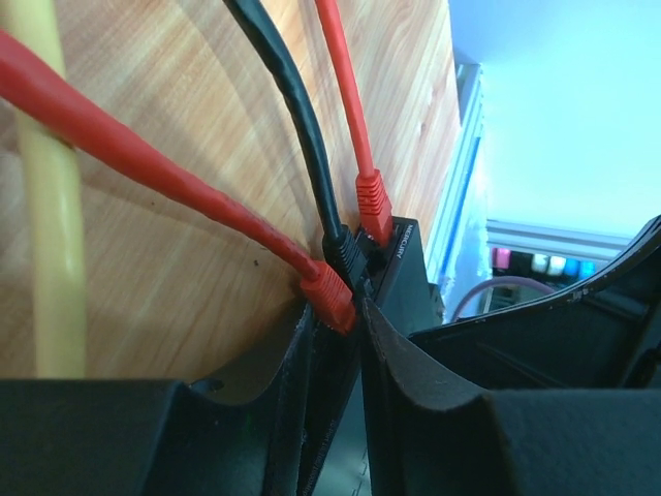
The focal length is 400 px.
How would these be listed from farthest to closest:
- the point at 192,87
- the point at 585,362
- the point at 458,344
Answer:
1. the point at 458,344
2. the point at 585,362
3. the point at 192,87

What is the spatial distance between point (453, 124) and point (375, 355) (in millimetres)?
271

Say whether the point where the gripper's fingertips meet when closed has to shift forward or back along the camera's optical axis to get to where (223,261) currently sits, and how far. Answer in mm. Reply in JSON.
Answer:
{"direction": "back", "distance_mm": 41}

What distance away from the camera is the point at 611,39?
12.43 inches

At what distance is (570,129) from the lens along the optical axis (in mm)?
412

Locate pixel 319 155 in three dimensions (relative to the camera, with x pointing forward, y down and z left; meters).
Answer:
(0.112, -0.027, 0.005)

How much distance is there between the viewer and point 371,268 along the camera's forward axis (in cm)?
16.9

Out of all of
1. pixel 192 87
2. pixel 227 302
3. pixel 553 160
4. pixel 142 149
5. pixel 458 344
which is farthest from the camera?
pixel 553 160

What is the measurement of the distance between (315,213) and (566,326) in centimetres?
10.0

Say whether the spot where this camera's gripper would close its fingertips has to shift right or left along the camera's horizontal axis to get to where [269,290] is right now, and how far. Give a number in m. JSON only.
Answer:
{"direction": "left", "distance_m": 0.021}

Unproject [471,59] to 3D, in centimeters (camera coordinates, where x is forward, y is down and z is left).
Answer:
(37.0, -17.7, -12.4)

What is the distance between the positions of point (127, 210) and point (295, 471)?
71mm

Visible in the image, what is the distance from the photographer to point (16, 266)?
6.4 centimetres

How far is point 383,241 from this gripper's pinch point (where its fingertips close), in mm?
39

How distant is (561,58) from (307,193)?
32.1 cm

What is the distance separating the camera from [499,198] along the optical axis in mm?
547

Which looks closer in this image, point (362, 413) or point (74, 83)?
point (74, 83)

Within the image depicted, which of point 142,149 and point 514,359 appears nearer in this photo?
point 142,149

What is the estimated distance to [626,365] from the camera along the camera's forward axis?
0.132 metres

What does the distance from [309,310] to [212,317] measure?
0.033 metres

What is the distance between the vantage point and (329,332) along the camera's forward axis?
0.151 meters

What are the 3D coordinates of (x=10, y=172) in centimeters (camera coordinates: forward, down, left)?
(6.2, -1.2, 5.1)

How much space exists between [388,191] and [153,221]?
0.146 m

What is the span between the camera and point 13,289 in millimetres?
65

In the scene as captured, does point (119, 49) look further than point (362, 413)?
No

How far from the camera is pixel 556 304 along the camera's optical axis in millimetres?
148

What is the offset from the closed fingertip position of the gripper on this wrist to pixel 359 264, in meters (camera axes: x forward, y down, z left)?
(0.002, -0.016, -0.010)
